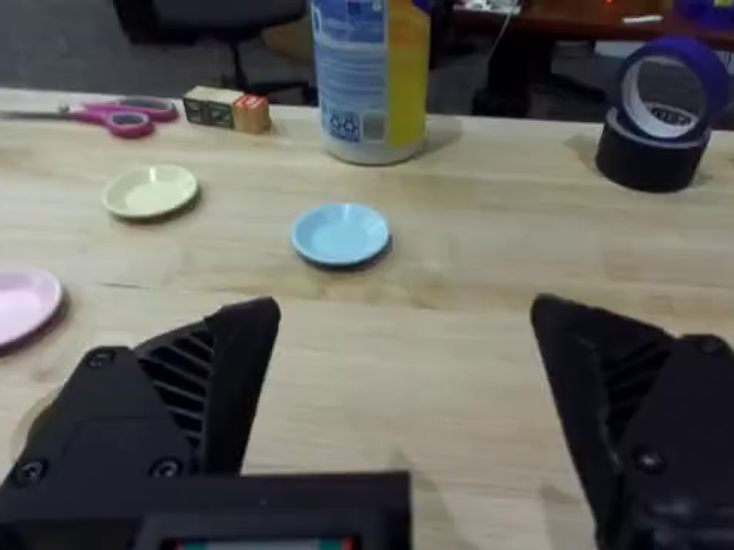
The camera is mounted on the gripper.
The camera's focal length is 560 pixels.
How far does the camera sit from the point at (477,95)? about 141 centimeters
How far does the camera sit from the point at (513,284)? about 42 centimeters
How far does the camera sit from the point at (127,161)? about 56 centimeters
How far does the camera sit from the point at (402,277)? about 43 centimeters
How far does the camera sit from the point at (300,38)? about 283 centimeters
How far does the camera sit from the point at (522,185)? about 52 centimeters
